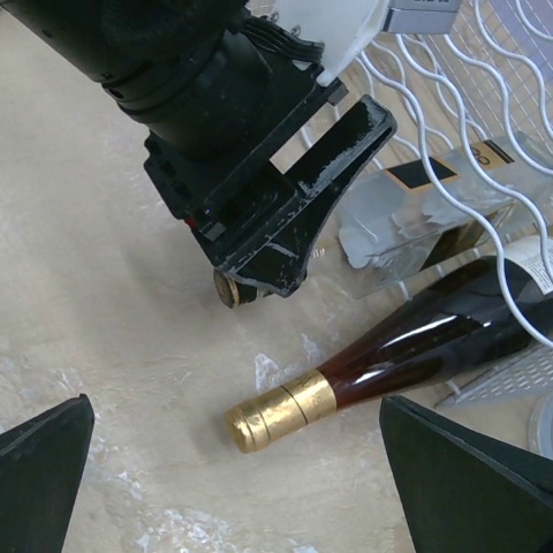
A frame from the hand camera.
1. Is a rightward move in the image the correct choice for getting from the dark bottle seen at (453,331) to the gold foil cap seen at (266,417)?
no
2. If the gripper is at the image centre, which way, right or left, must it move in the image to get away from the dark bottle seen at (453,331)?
left
